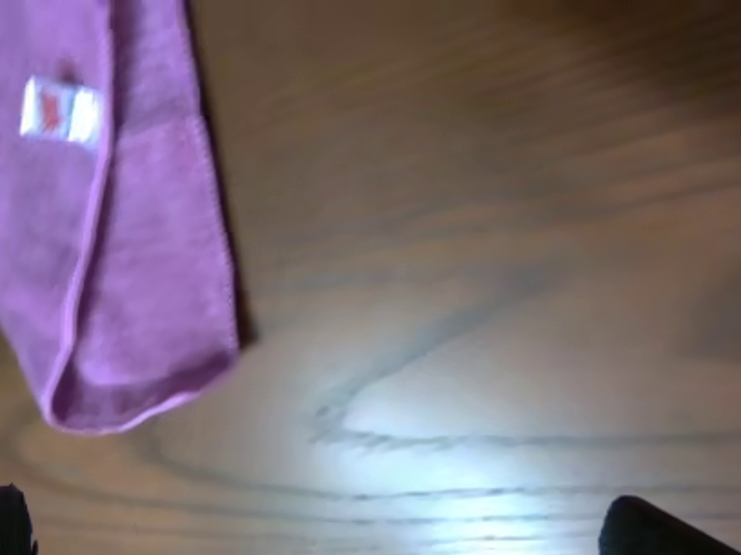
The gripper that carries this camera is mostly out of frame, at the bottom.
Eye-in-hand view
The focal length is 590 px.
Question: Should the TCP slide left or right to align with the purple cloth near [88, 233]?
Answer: left

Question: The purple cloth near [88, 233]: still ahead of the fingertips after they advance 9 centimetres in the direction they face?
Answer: yes

